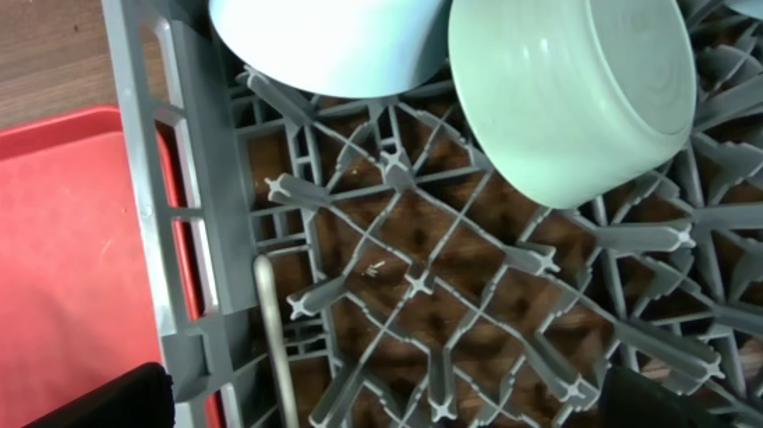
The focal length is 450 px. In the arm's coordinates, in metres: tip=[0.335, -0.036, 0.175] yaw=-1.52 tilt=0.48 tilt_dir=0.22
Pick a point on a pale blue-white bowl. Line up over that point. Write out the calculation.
Pale blue-white bowl: at (327, 27)
Where the gripper would land: (411, 292)
Gap right in the picture: about -0.031 m
Gap up in the picture: about 0.116 m
Picture right, in the arm's axes = (cos(yaw), sin(yaw)) = (cos(-1.52), sin(-1.52)) = (0.051, -0.999)
Picture up, in the arm's axes = (-sin(yaw), cos(yaw)) = (0.999, 0.051)
Move = gap right * picture right + gap up * picture up = -0.031 * (0.051, -0.999) + 0.116 * (0.999, 0.051) = (0.114, 0.037) m
Goal = tip + move = (0.335, -0.036) + (0.114, 0.037) = (0.449, 0.001) m
Length of the move = sqrt(0.114^2 + 0.037^2) = 0.120 m
Lined up already (within 0.02 m)? 0.120 >= 0.02, so no
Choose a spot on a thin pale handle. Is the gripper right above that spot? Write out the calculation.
Thin pale handle: at (279, 354)
Where the gripper would land: (411, 292)
Gap right in the picture: about -0.074 m
Gap up in the picture: about -0.034 m
Picture right, in the arm's axes = (cos(yaw), sin(yaw)) = (cos(-1.52), sin(-1.52)) = (0.051, -0.999)
Picture up, in the arm's axes = (-sin(yaw), cos(yaw)) = (0.999, 0.051)
Move = gap right * picture right + gap up * picture up = -0.074 * (0.051, -0.999) + (-0.034) * (0.999, 0.051) = (-0.038, 0.072) m
Goal = tip + move = (0.335, -0.036) + (-0.038, 0.072) = (0.297, 0.036) m
Length of the move = sqrt((-0.038)^2 + 0.072^2) = 0.081 m
Lined up (within 0.02 m)? 0.081 >= 0.02, so no
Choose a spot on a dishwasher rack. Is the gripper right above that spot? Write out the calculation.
Dishwasher rack: at (417, 272)
Where the gripper would land: (411, 292)
Gap right in the picture: about 0.003 m
Gap up in the picture: about 0.011 m
Picture right, in the arm's axes = (cos(yaw), sin(yaw)) = (cos(-1.52), sin(-1.52)) = (0.051, -0.999)
Picture up, in the arm's axes = (-sin(yaw), cos(yaw)) = (0.999, 0.051)
Move = gap right * picture right + gap up * picture up = 0.003 * (0.051, -0.999) + 0.011 * (0.999, 0.051) = (0.011, -0.002) m
Goal = tip + move = (0.335, -0.036) + (0.011, -0.002) = (0.346, -0.038) m
Length of the move = sqrt(0.011^2 + (-0.002)^2) = 0.011 m
Lined up (within 0.02 m)? 0.011 < 0.02, so yes
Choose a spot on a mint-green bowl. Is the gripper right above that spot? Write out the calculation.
Mint-green bowl: at (578, 74)
Where the gripper would land: (411, 292)
Gap right in the picture: about 0.061 m
Gap up in the picture: about 0.088 m
Picture right, in the arm's axes = (cos(yaw), sin(yaw)) = (cos(-1.52), sin(-1.52)) = (0.051, -0.999)
Picture up, in the arm's axes = (-sin(yaw), cos(yaw)) = (0.999, 0.051)
Move = gap right * picture right + gap up * picture up = 0.061 * (0.051, -0.999) + 0.088 * (0.999, 0.051) = (0.091, -0.056) m
Goal = tip + move = (0.335, -0.036) + (0.091, -0.056) = (0.426, -0.092) m
Length of the move = sqrt(0.091^2 + (-0.056)^2) = 0.107 m
Lined up (within 0.02 m)? 0.107 >= 0.02, so no
